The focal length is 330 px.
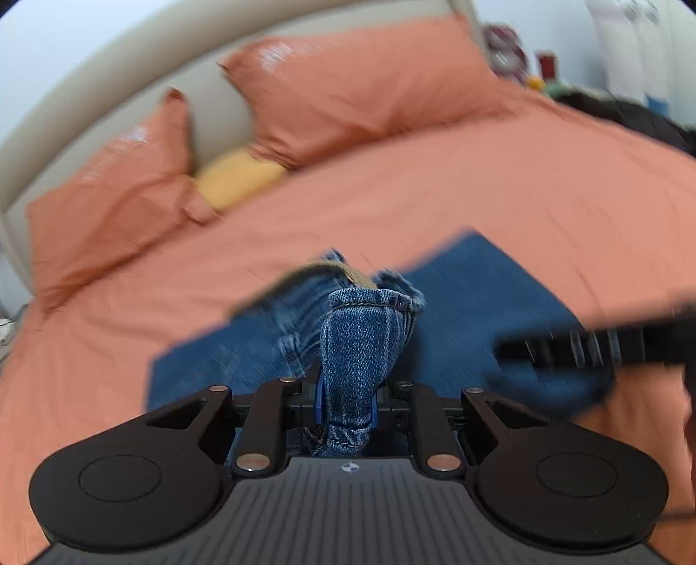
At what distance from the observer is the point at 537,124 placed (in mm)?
537

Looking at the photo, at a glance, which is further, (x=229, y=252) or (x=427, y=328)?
(x=229, y=252)

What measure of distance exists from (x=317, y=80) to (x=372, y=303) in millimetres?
662

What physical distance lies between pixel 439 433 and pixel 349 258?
0.31 metres

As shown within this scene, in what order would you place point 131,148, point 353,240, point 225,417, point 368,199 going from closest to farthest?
point 225,417, point 353,240, point 368,199, point 131,148

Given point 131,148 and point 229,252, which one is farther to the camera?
point 131,148

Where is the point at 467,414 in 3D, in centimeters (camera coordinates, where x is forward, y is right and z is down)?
(8.5, 3.4, 3.7)

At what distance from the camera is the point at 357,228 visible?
0.41 m

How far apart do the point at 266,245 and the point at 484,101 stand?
0.60 meters

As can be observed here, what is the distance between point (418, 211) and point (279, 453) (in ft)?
1.26

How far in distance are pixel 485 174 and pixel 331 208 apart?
241mm

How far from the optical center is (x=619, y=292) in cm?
22.1

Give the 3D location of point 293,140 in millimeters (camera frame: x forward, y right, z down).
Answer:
(627, -123, -320)

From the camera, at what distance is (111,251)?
596mm

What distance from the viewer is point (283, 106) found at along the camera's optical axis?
2.011 feet

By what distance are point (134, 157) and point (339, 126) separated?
48.1cm

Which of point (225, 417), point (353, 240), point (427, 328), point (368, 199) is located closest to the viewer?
point (225, 417)

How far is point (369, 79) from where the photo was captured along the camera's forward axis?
0.58m

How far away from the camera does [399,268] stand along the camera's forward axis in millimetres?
335

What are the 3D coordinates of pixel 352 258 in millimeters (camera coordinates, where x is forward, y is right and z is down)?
(370, 1, -37)

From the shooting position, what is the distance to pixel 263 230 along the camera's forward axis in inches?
19.13

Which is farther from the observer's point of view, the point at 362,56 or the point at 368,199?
the point at 362,56

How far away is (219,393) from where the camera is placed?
0.09 meters
